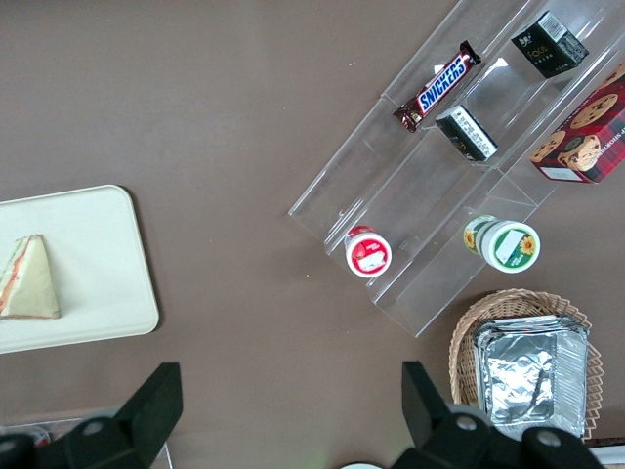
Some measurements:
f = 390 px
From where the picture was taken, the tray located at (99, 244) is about 632 mm away.
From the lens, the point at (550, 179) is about 549 mm away.
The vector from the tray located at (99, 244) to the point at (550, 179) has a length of 694 mm.
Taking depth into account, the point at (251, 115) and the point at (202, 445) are 582 mm apart.
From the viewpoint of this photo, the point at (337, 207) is 615 mm away.
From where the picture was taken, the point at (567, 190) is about 602 mm away.
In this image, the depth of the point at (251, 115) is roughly 591 mm.
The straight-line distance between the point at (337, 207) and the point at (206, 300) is 268 mm.
